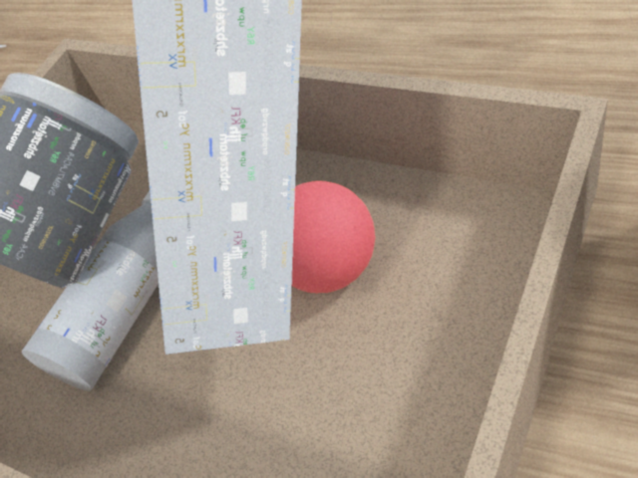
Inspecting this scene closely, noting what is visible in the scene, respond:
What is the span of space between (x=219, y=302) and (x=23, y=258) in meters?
0.121

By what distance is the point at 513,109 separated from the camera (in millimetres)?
400

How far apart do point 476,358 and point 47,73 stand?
1.224 feet

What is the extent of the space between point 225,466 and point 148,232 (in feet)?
0.506

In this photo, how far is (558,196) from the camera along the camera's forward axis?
350 mm

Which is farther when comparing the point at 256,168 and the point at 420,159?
the point at 420,159

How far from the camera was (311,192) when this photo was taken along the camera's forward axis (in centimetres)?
40.0

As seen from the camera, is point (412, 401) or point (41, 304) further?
point (41, 304)

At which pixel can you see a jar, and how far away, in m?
(56, 176), 0.378 m

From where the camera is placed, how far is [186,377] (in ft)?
1.388

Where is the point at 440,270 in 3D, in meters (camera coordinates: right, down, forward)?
(0.073, 0.019, 0.427)

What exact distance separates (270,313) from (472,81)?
0.276 m

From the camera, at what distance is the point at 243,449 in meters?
0.387

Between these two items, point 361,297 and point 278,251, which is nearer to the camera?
point 278,251

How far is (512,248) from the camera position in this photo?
424 mm

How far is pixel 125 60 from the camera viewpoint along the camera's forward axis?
0.518 meters

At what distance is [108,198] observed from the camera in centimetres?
40.8

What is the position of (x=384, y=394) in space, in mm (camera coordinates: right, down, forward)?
(36, 86, 387)
